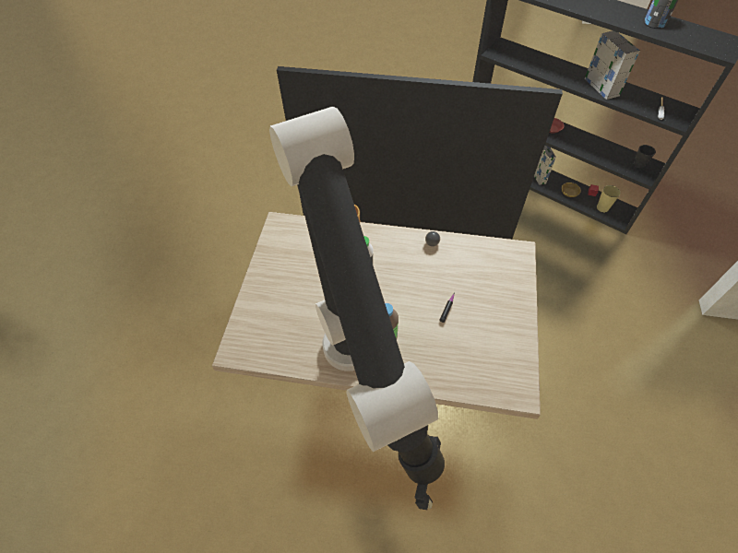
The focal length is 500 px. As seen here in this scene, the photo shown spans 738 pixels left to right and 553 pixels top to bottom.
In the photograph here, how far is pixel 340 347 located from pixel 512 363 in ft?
1.36

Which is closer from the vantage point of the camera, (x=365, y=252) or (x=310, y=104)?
(x=365, y=252)

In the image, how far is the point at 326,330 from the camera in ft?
3.62

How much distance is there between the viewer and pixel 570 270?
87.18 inches

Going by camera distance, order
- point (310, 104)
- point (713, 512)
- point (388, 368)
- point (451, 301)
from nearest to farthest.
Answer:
point (388, 368)
point (451, 301)
point (310, 104)
point (713, 512)

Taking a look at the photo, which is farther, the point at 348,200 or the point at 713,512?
the point at 713,512

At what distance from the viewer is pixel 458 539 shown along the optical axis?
5.320 ft

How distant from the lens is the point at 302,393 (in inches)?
75.30

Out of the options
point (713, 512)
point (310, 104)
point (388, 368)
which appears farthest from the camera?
point (713, 512)

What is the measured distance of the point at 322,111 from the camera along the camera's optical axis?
2.599 ft

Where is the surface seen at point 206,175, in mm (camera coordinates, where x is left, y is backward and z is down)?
(839, -2590, -520)

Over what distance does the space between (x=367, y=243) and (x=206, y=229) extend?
1.36m

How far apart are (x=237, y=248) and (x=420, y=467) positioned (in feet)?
5.60

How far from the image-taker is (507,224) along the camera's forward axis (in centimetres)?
181.3

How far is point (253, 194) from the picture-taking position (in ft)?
8.24

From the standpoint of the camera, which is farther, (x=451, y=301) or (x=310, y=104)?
(x=310, y=104)

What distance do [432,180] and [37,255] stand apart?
1.86 metres

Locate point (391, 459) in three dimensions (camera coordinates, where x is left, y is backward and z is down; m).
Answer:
(-0.079, -1.768, 0.644)

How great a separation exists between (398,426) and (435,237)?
2.482ft

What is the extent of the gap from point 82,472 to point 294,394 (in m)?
0.77

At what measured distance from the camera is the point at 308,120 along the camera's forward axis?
2.545 feet

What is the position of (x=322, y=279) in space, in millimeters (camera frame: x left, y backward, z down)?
(92, -997, 6)

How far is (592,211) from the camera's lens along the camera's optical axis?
238.4 centimetres
